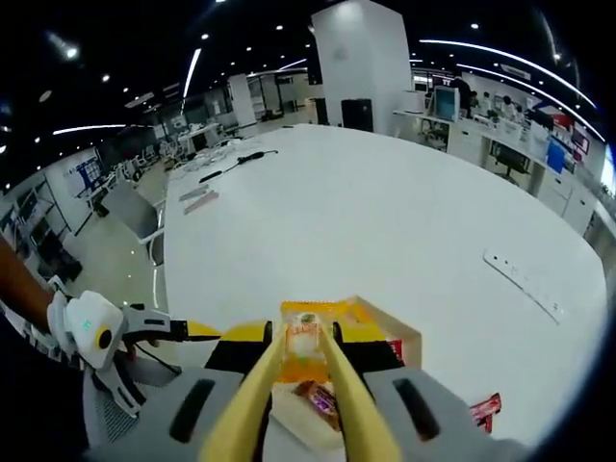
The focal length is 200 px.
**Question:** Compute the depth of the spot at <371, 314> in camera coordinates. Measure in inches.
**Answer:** About 10.2 in.

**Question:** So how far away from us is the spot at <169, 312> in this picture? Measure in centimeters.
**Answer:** Somewhere near 32.6 cm.

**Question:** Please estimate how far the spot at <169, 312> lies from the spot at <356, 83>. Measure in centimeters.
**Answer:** Roughly 305.2 cm in a straight line.

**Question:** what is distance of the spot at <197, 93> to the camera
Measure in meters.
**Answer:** 4.467 m, roughly.

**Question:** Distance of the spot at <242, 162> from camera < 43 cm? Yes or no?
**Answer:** No

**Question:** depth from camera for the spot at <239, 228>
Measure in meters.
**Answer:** I'd say 0.509 m.

